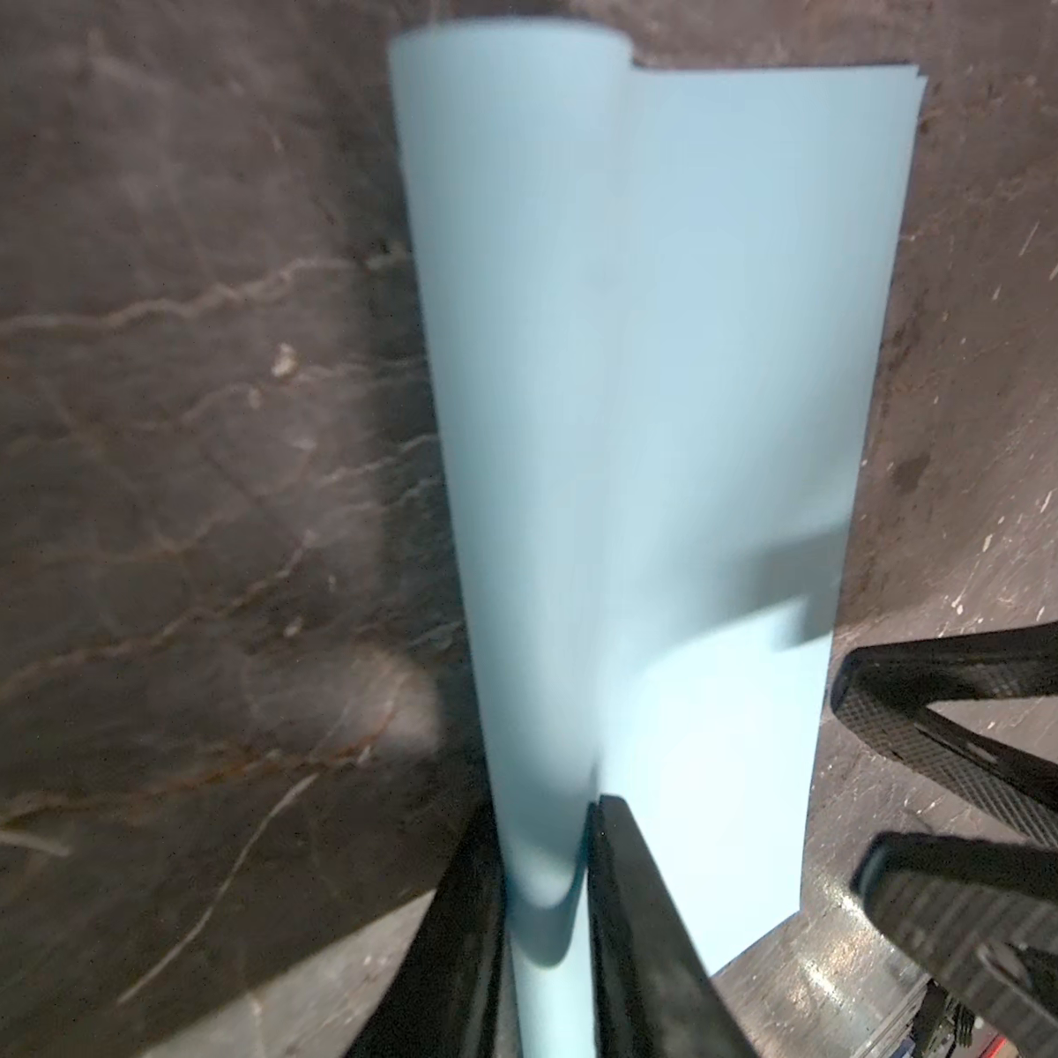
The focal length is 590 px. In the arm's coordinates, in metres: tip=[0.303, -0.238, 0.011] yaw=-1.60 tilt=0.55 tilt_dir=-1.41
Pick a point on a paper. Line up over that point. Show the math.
Paper: at (656, 226)
Spot straight below the gripper: (541, 845)
Offset right in the picture: about 0.019 m
Offset up in the picture: about 0.086 m
Picture right, in the arm's axes = (cos(yaw), sin(yaw)) = (cos(-1.60), sin(-1.60)) = (-0.029, -1.000)
Picture up, in the arm's axes = (-sin(yaw), cos(yaw)) = (1.000, -0.029)
Move = offset right * picture right + offset up * picture up = 0.019 * (-0.029, -1.000) + 0.086 * (1.000, -0.029) = (0.085, -0.021) m
Target = tip + move = (0.303, -0.238) + (0.085, -0.021) = (0.388, -0.259) m
Distance to move = sqrt(0.085^2 + (-0.021)^2) = 0.088 m
Lined up already (within 0.02 m)? 0.088 >= 0.02, so no
